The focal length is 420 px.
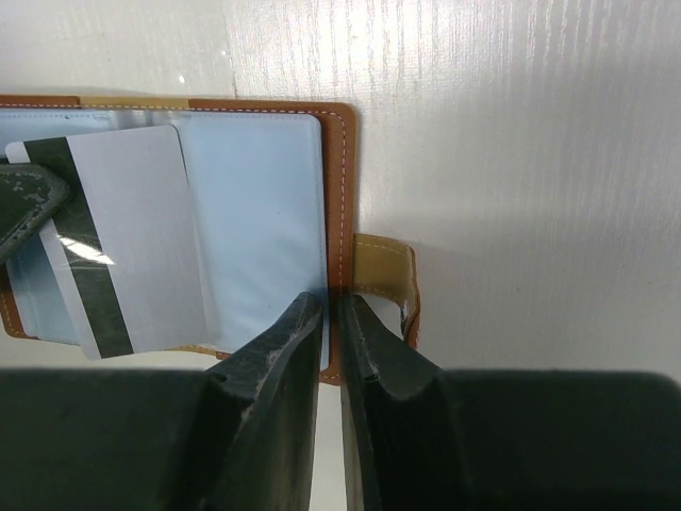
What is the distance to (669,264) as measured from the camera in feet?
0.384

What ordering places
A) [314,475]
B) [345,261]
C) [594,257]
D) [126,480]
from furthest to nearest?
[314,475] > [345,261] > [594,257] > [126,480]

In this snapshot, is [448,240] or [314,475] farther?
[314,475]

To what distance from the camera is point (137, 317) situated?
167 millimetres

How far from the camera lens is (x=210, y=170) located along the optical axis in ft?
0.469

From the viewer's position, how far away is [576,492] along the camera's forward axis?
0.092 feet

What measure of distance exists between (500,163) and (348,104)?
0.160 feet

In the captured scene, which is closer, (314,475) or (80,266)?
(80,266)

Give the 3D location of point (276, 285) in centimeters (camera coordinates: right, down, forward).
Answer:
(-2.3, 1.2, 15.4)

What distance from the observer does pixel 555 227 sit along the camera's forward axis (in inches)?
4.83

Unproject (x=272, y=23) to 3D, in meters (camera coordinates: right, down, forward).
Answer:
(-0.020, -0.070, 0.127)

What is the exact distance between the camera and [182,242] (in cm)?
15.5

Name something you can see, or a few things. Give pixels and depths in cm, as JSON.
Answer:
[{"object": "open card holder", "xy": [266, 192], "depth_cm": 14.0}, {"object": "tan snap strap", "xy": [381, 279], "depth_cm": 14.3}]

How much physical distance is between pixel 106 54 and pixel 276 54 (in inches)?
2.59

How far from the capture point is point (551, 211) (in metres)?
0.122

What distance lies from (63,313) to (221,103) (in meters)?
0.115

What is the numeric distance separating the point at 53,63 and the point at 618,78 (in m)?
0.187

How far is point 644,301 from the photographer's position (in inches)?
4.81
